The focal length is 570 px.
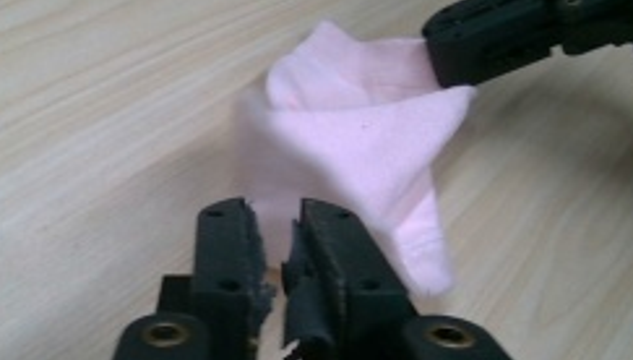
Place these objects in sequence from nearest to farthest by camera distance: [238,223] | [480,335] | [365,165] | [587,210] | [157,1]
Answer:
[480,335] → [238,223] → [365,165] → [157,1] → [587,210]

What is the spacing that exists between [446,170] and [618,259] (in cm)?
7.6

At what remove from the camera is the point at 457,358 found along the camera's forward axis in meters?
0.069

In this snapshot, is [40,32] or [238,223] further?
[40,32]

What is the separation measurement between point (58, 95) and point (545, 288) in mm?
180

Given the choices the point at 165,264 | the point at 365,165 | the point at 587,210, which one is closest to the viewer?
the point at 165,264

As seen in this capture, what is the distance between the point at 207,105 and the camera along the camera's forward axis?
0.648 feet

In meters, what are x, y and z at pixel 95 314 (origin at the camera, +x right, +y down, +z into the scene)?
(-0.057, 0.035, 0.138)

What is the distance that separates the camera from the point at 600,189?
26.1 centimetres

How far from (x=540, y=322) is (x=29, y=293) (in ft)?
0.535

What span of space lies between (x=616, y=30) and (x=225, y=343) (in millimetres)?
179

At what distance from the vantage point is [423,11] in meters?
0.291

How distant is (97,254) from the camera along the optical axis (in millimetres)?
148

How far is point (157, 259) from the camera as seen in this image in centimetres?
15.5

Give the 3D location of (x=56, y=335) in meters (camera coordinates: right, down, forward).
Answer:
(-0.065, 0.039, 0.131)

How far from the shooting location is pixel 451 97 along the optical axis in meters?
0.208

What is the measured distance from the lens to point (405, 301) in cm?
7.9

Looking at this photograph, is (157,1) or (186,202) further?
(157,1)

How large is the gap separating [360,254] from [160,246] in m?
0.086

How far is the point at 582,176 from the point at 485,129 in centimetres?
4.7

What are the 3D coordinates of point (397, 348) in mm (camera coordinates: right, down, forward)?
(10, 22, 75)

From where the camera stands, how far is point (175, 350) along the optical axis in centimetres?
6.6

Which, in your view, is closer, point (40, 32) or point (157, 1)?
point (40, 32)
